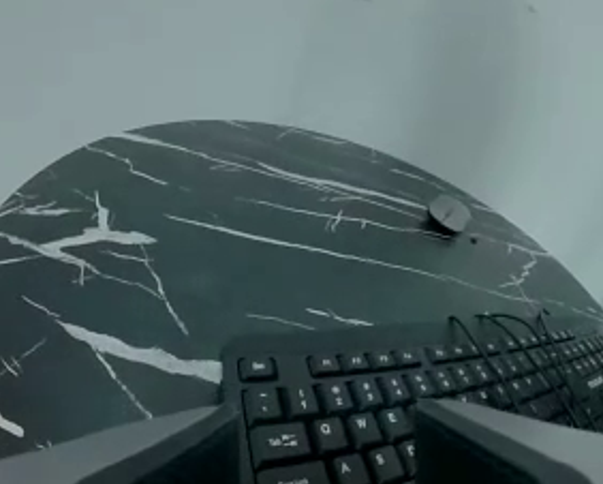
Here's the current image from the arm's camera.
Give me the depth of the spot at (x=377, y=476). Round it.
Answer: 13 centimetres
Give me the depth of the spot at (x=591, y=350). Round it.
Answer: 26 centimetres
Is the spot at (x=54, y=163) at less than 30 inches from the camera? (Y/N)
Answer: Y
